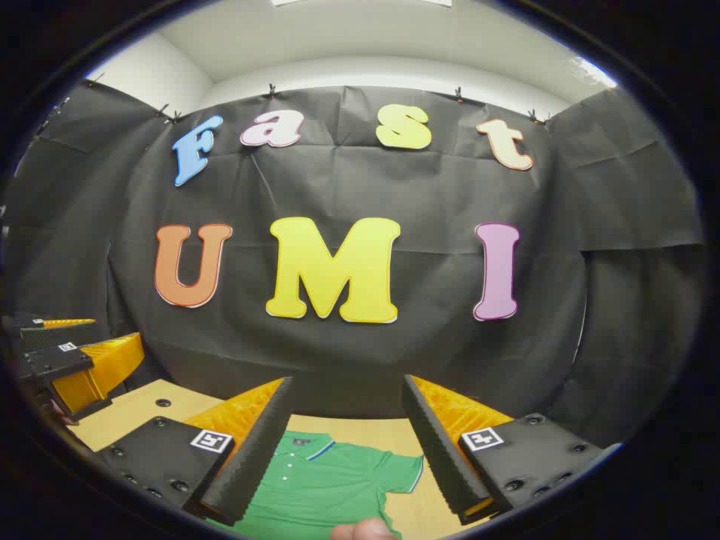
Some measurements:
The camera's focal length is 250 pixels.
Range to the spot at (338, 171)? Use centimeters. about 68 cm
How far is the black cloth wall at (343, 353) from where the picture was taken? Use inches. about 24 in
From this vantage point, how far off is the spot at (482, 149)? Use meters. about 0.70 m
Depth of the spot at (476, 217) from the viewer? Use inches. about 25 in
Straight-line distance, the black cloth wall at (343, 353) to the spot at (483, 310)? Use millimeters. about 404 mm
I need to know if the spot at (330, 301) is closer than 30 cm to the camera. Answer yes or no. no
